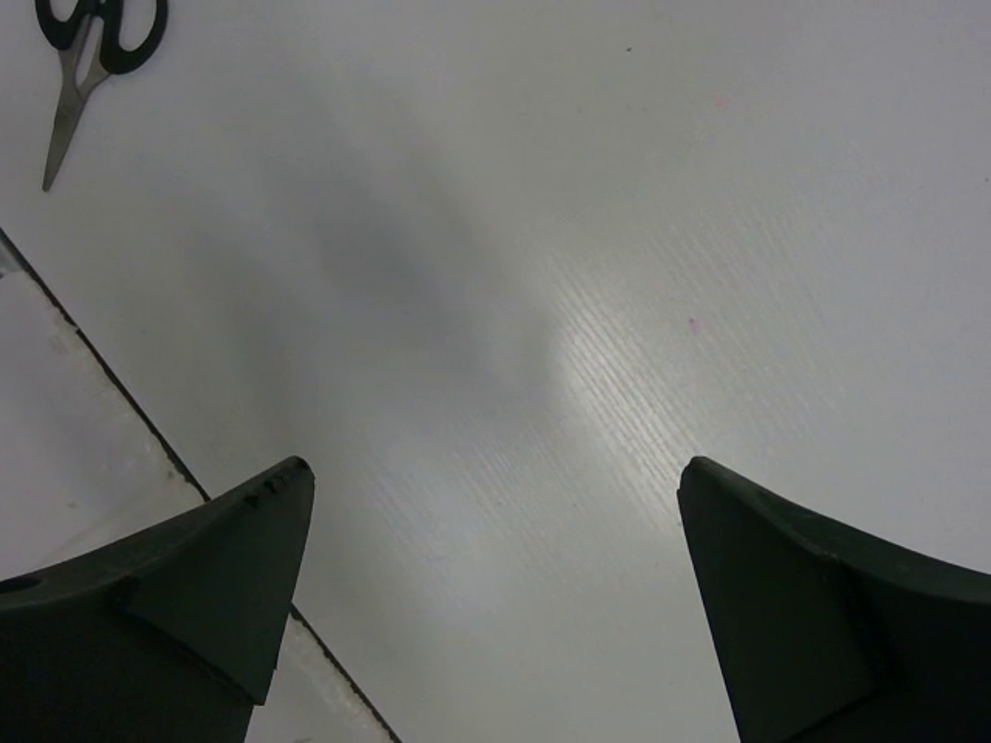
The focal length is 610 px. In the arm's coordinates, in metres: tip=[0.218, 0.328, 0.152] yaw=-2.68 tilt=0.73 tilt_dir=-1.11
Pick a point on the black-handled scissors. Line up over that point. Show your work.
Black-handled scissors: pixel (67, 34)
Spot straight below the gripper: (495, 384)
Error right in the image ≈ -0.200 m
Error up in the image ≈ 0.169 m
Image right, in the arm's axes = (cos(yaw), sin(yaw)) = (cos(-2.68), sin(-2.68)) = (-0.895, -0.445)
Image up, in the arm's axes = (-sin(yaw), cos(yaw)) = (0.445, -0.895)
Move = error right × image right + error up × image up = -0.200 × (-0.895, -0.445) + 0.169 × (0.445, -0.895) = (0.254, -0.062) m
Goal = tip + move = (0.218, 0.328) + (0.254, -0.062) = (0.472, 0.266) m
Distance to move = √(0.254² + (-0.062)²) = 0.261 m
Lined up before moving (within 0.02 m)? 0.261 ≥ 0.02, so no
